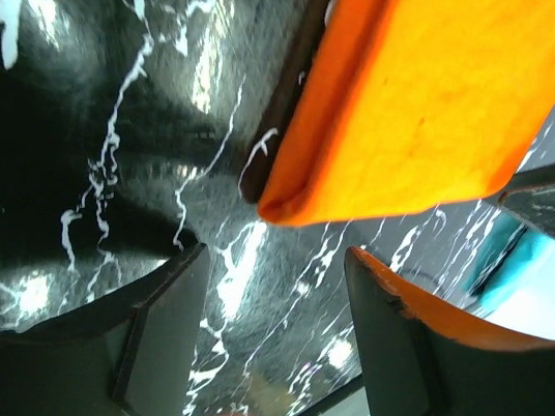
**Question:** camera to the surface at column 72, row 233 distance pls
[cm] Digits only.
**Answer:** 11.3

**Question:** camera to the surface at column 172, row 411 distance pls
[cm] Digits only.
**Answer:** 11.0

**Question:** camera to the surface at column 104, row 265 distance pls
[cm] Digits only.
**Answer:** 12.7

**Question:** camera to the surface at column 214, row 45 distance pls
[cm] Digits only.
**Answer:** 10.7

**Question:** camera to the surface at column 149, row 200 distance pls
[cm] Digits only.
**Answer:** 12.4

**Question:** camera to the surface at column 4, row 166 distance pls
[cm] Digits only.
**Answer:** 9.2

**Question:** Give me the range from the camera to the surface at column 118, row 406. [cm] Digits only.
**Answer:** 7.3

